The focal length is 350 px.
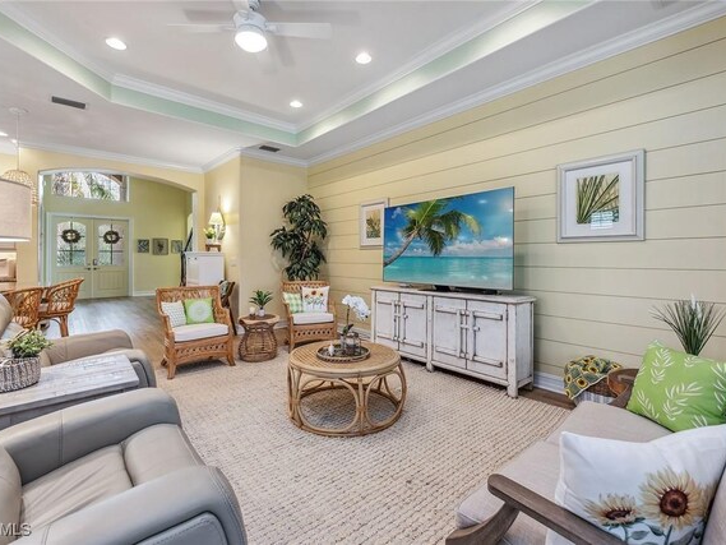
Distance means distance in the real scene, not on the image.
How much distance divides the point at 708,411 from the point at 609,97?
258 cm

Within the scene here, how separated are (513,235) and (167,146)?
520 cm

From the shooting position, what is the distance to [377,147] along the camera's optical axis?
199 inches

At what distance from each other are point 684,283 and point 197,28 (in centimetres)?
410

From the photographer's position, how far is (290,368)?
258cm

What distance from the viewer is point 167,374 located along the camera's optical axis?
11.9 ft

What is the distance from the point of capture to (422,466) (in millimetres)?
2116

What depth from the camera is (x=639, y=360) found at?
2.87 meters

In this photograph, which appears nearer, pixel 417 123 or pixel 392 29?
pixel 392 29

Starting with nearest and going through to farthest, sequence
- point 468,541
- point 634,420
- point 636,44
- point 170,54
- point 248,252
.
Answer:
point 468,541
point 634,420
point 636,44
point 170,54
point 248,252

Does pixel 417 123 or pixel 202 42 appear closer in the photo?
pixel 202 42

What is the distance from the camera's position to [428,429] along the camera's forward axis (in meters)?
2.56

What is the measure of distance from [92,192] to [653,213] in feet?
39.9

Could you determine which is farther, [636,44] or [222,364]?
[222,364]

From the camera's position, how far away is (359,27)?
9.97ft

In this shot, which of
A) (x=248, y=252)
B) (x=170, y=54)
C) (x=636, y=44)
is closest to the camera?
(x=636, y=44)

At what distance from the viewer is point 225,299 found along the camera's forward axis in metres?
5.44

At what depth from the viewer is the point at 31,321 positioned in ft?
12.8

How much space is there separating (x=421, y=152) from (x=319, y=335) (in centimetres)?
273

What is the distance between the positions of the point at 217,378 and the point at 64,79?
3.33 metres

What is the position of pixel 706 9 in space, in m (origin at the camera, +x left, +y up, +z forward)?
(-2.39, 1.84, 2.52)

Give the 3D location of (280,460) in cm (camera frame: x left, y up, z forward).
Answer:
(52, -117, 215)

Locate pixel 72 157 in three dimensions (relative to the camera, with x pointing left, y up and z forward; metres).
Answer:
(4.58, 1.81, 5.31)
